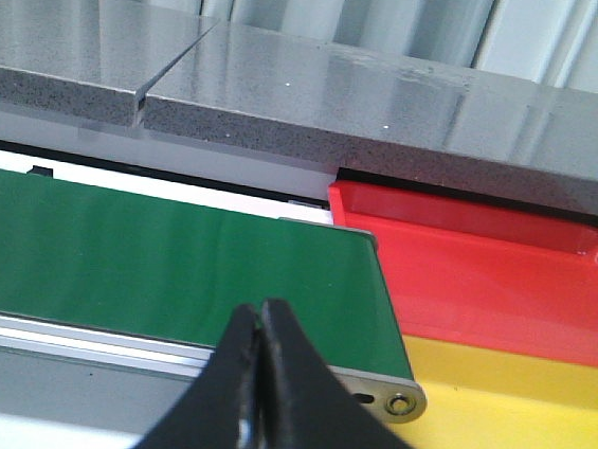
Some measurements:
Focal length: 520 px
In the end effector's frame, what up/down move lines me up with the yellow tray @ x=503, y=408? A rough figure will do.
18 centimeters down.

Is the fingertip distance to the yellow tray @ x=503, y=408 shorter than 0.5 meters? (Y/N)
Y.

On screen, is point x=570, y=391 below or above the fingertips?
Below.

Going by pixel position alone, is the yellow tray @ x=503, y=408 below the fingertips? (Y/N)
Y.

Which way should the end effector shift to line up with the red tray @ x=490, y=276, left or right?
Right.

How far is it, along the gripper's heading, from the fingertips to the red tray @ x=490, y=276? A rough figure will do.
34 centimeters.

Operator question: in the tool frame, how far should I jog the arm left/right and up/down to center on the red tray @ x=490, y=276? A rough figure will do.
22 centimeters right, 17 centimeters down.

